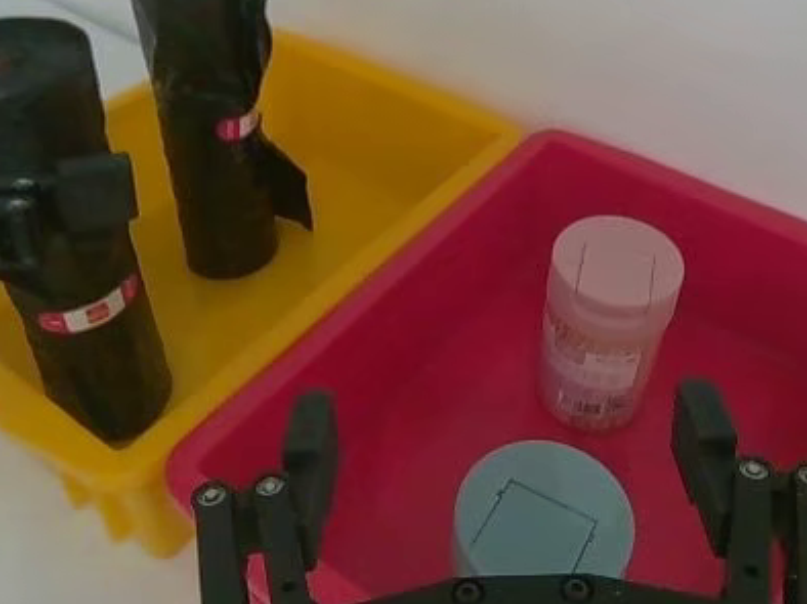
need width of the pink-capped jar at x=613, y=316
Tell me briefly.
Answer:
Close to 0.046 m.
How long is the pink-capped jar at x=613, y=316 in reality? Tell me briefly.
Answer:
It's about 0.089 m long.
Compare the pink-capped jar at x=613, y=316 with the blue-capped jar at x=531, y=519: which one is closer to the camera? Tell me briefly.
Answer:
It looks like the blue-capped jar is nearer.
